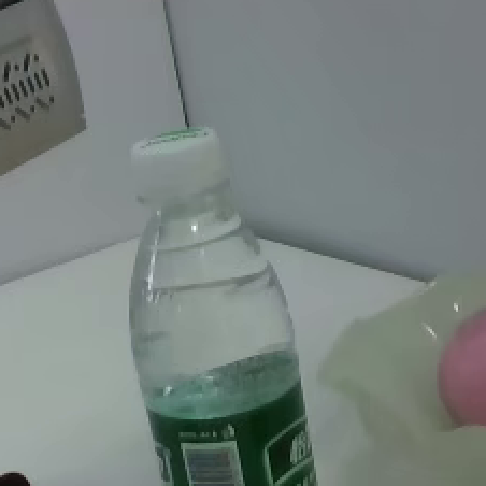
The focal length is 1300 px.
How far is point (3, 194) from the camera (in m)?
0.961
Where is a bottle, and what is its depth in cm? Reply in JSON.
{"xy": [235, 416], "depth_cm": 46.7}
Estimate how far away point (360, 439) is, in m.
0.615
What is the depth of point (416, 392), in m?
0.578
